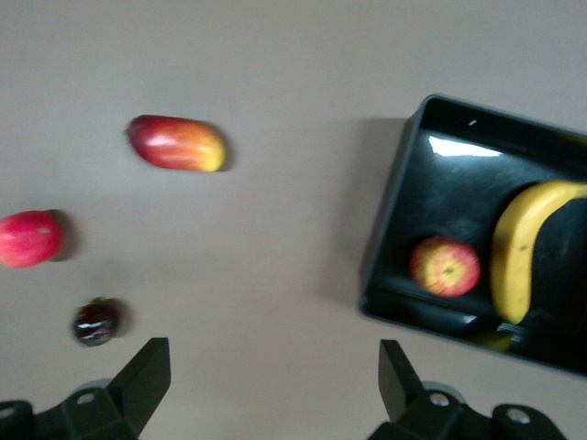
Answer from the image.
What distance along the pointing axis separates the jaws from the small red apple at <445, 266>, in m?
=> 0.241 m
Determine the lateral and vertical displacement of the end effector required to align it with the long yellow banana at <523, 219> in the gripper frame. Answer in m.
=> 0.277 m right, 0.045 m up
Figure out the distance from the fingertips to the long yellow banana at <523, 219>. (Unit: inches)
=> 15.0 in
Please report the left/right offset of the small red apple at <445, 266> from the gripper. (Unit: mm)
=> 180 mm right
